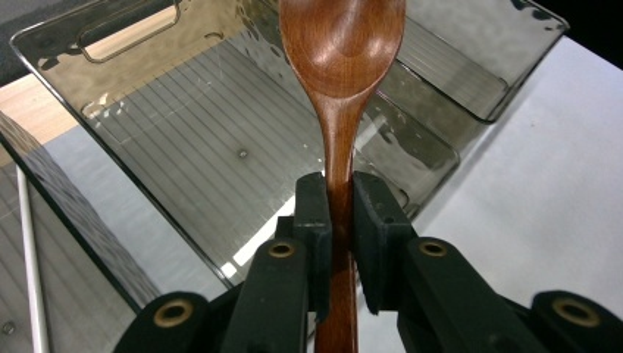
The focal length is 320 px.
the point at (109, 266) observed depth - 6.1 inches
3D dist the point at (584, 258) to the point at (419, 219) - 5.6 inches
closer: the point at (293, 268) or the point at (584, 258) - the point at (293, 268)
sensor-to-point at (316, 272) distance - 2.9 inches
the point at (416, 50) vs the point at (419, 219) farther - the point at (416, 50)
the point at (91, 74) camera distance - 10.1 inches
